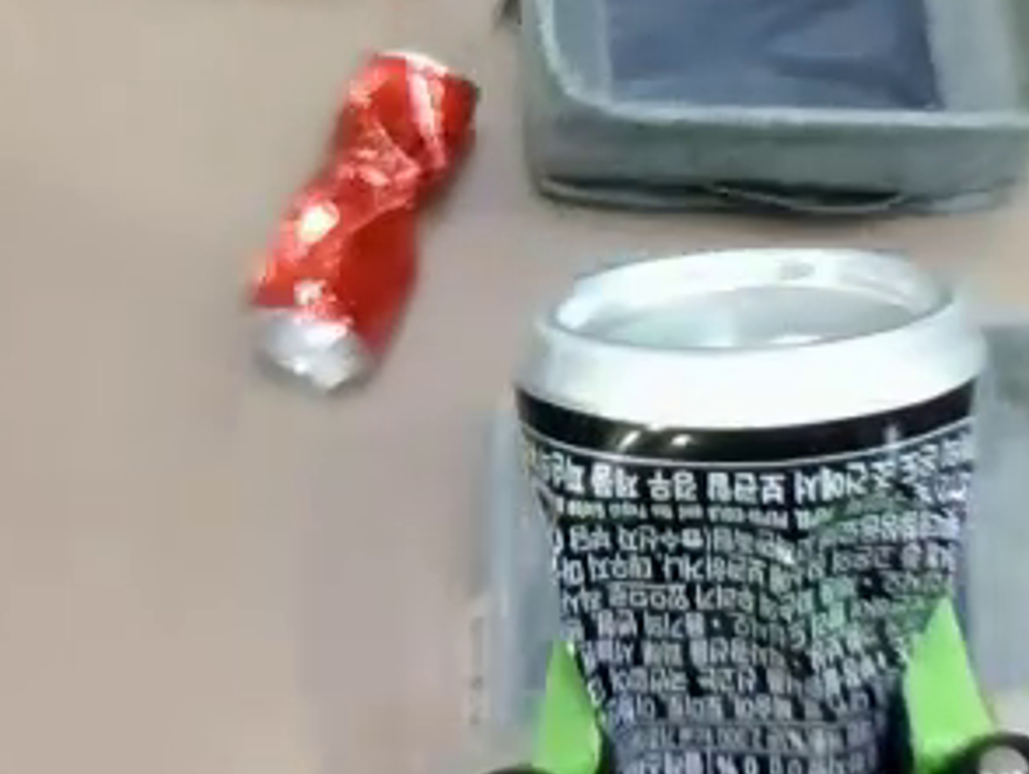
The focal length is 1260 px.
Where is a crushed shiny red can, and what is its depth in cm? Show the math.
Pixel: (337, 281)
Opposite edges: (297, 376), (425, 58)
Apparent span = √((425 - 297)² + (376 - 58)²) = 343 px
Physical span ≈ 13.4 cm
Depth = focal length × physical span / apparent span = 1260 × 13.4 / 343 = 49.2 cm
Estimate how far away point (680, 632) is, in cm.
11.5
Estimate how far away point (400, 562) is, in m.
0.47
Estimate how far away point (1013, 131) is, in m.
0.47
